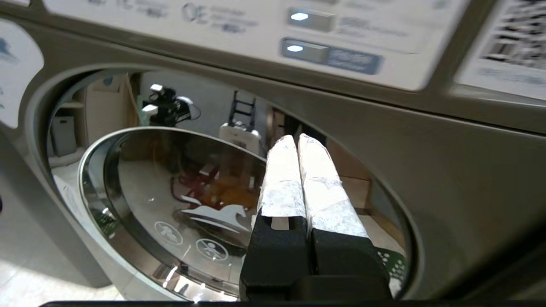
Question: What's the spatial distance between pixel (28, 51) and pixel (489, 140) (cm)? Digits only.
Answer: 40.3

Question: Camera distance of pixel (360, 167) (cm)? Digits only.
Answer: 24.8

Question: If I'm looking through this camera, how far away is pixel (528, 132) (cm)? Digits only.
Answer: 19.2

Question: please estimate depth for pixel (28, 51)
Answer in cm. Digits only.
Answer: 26.1

